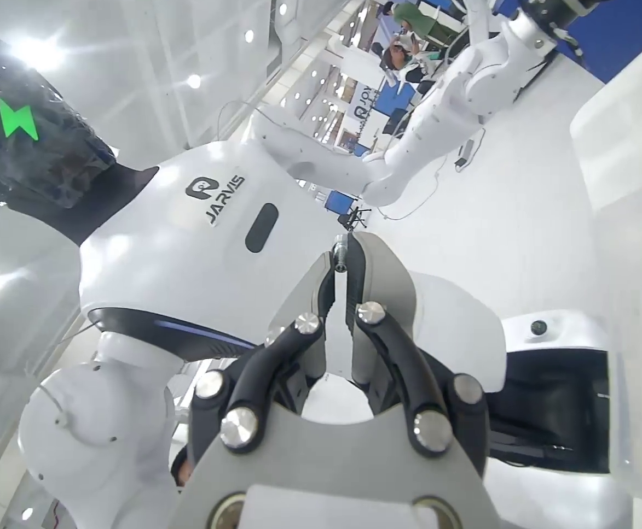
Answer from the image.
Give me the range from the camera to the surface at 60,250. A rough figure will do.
Roughly 134 in.
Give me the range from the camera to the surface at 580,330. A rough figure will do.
Roughly 26 in.
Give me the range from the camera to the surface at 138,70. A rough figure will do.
Roughly 127 in.
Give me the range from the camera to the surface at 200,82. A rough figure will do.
Roughly 165 in.
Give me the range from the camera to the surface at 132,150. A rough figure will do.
Roughly 152 in.
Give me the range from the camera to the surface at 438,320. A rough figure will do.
Roughly 16 in.
